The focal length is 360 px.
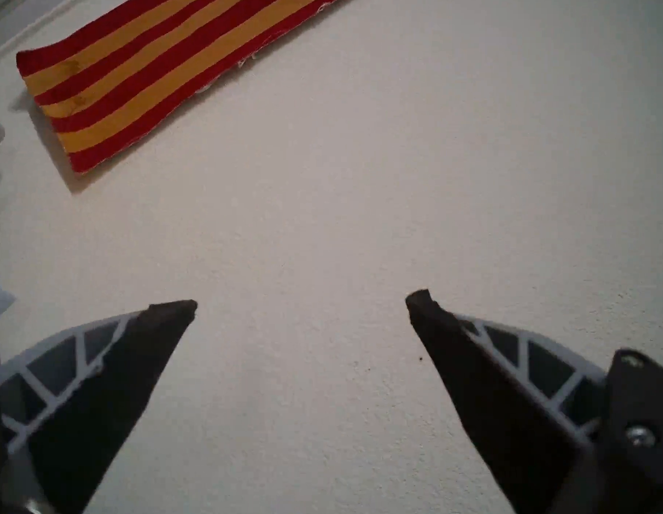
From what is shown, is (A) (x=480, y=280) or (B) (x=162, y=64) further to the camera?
(B) (x=162, y=64)

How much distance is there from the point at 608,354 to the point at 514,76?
325mm

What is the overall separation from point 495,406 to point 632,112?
0.478 m

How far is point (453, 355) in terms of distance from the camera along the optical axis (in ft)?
0.311

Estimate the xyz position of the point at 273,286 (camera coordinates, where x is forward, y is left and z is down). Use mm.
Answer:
(321, 52, 27)

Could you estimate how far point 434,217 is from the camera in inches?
13.23

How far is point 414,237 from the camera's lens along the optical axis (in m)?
0.330

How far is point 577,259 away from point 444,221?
0.122m

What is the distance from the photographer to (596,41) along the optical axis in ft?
1.384

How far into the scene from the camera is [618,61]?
0.403 meters

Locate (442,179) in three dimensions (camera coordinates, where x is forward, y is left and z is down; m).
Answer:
(0.352, -0.111, -0.075)

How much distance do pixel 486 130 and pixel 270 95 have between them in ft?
0.850

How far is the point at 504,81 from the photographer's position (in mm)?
401

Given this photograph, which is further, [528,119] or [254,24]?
[254,24]

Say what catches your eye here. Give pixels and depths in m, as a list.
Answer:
- striped flag [183, 46]: 0.477 m

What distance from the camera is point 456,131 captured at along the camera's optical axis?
1.230 ft

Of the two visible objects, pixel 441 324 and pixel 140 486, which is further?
pixel 140 486

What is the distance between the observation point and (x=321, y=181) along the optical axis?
0.363 metres
